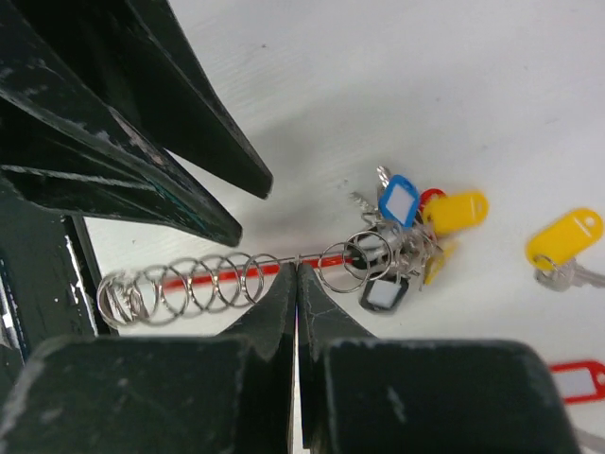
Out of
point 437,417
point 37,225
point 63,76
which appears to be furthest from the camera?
point 37,225

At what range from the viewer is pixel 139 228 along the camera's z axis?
0.27m

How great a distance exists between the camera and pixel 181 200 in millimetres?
121

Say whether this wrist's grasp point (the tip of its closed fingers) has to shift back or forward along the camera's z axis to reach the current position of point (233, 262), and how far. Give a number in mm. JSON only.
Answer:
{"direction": "forward", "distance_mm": 103}

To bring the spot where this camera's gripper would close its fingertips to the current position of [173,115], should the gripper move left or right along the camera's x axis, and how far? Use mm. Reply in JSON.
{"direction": "left", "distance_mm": 45}

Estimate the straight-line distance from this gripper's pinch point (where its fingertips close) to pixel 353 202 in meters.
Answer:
0.11

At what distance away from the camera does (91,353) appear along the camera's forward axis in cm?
3.3

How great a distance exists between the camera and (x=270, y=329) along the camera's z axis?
0.08 meters

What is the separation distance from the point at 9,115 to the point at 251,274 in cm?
16.4

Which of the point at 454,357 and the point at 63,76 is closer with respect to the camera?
the point at 454,357

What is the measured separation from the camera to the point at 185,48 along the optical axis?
119 mm

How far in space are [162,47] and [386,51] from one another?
0.593 ft

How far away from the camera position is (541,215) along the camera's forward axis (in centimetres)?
22.6

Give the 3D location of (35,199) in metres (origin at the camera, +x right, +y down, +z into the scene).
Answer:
(-0.096, -0.011, 0.132)

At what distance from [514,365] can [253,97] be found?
0.839 feet

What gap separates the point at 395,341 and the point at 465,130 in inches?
9.31

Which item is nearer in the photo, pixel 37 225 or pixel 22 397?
pixel 22 397

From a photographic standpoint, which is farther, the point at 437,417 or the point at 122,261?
the point at 122,261

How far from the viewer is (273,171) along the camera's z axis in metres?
0.25

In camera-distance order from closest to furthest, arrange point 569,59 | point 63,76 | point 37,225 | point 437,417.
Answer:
point 437,417, point 63,76, point 569,59, point 37,225

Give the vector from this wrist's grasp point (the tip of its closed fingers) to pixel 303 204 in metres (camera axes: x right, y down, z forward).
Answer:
(0.003, -0.033, 0.099)

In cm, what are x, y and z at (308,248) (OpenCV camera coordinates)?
(0.4, 1.3, 24.6)

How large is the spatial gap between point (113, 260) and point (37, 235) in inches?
2.57

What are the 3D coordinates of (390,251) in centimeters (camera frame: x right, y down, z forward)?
(4.3, 1.1, 17.8)

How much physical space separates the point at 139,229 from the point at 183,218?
15.3 cm

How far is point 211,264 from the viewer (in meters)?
0.26

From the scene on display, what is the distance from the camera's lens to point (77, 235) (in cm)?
27.2
